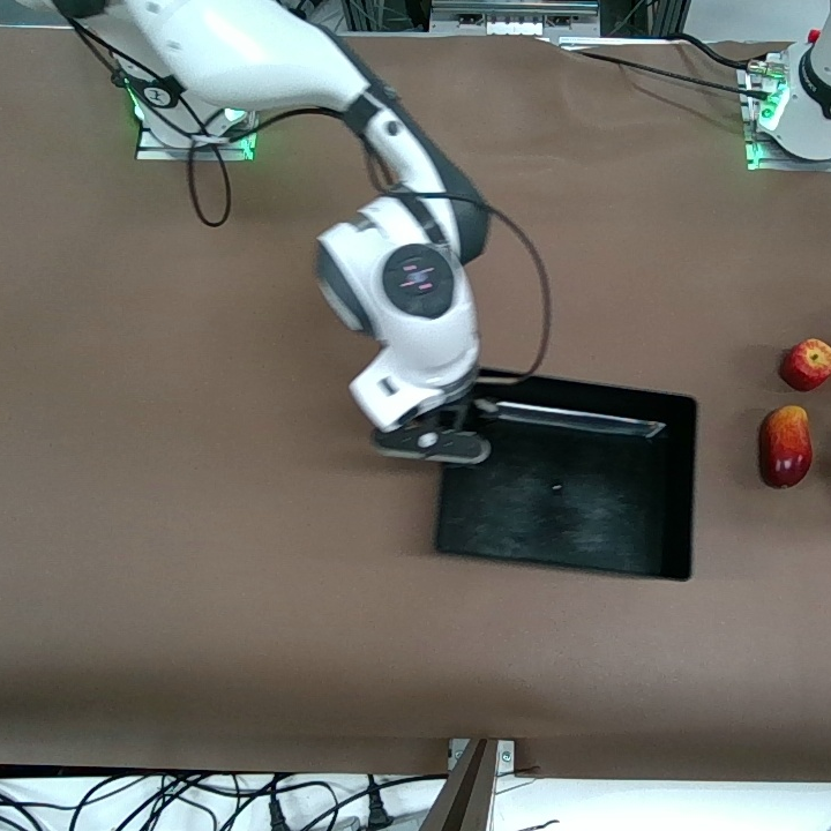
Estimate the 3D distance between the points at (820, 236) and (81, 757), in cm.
130.1
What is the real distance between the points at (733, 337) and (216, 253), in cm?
82.4
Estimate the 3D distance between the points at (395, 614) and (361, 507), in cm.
15.7
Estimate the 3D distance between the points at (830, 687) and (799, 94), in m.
0.881
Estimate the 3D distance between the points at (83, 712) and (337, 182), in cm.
86.1
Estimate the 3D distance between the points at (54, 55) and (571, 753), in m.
1.420
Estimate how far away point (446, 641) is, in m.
1.010
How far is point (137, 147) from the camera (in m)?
1.274
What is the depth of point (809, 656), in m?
1.005
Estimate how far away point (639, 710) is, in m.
0.987
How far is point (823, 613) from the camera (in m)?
1.021
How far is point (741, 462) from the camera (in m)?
1.088
